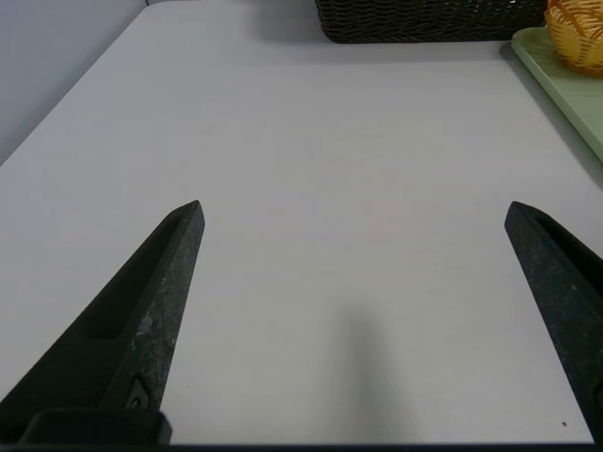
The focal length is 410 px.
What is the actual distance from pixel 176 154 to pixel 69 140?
97mm

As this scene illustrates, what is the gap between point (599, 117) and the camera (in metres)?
0.298

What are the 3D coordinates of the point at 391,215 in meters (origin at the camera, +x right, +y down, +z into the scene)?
(0.055, -0.006, 0.247)

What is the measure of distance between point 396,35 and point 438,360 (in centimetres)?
35.5

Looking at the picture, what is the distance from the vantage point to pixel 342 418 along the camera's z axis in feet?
0.553

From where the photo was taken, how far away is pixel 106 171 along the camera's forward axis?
0.298m

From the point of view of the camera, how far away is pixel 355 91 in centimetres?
35.2

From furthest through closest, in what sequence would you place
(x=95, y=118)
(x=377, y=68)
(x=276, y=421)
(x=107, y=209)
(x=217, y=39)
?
(x=217, y=39)
(x=377, y=68)
(x=95, y=118)
(x=107, y=209)
(x=276, y=421)

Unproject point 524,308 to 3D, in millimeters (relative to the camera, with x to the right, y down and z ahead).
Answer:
(111, 41, 196)

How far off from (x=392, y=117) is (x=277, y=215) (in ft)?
0.445

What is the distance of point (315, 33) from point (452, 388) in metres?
0.400

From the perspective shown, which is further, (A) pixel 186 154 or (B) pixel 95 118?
(B) pixel 95 118

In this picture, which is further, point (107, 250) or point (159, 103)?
point (159, 103)

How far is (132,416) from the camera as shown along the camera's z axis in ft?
0.202

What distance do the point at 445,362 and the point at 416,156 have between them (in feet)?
0.500

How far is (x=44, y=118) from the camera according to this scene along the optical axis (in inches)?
14.01

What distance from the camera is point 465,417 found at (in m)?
0.164

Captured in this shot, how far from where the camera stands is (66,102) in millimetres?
373

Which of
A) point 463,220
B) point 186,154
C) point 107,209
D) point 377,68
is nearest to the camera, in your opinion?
point 463,220

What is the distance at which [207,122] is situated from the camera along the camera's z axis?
1.097 feet

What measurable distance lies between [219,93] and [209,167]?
0.350 feet

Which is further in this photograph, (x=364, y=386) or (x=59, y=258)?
(x=59, y=258)

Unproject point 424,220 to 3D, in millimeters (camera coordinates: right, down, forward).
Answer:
(75, -3, 242)
